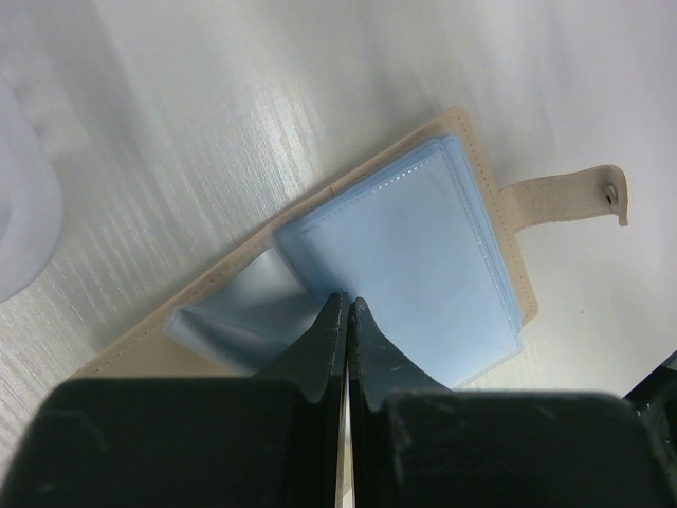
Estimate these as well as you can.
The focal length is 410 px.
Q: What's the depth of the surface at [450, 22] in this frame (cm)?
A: 15.7 centimeters.
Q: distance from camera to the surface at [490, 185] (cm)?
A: 17.7 centimeters.
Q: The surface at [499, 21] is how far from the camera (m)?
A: 0.167 meters.
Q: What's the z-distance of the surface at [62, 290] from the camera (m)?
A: 0.119 meters.
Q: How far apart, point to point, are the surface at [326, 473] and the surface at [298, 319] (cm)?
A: 8.9 centimeters.
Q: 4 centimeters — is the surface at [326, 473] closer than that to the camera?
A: No.
